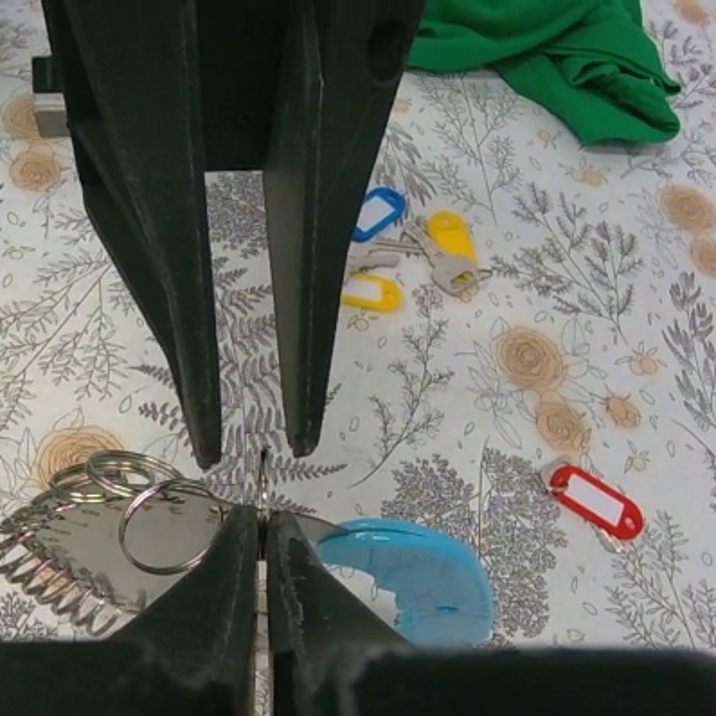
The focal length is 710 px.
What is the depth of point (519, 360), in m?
0.372
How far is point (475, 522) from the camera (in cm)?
32.8
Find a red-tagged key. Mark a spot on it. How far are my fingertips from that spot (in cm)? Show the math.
Where the fingertips would meet: at (264, 528), depth ≈ 14.9 cm
Red-tagged key: at (574, 486), depth ≈ 34.0 cm
Forward = object depth - fingertip depth = 34.0 - 14.9 = 19.1 cm
Right of the fingertips ≈ 15.0 cm
Down from the fingertips ≈ 0.4 cm
Straight-line distance = sqrt(forward^2 + right^2 + down^2) = sqrt(19.1^2 + 15.0^2 + 0.4^2) = 24.3 cm
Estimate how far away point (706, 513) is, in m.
0.350
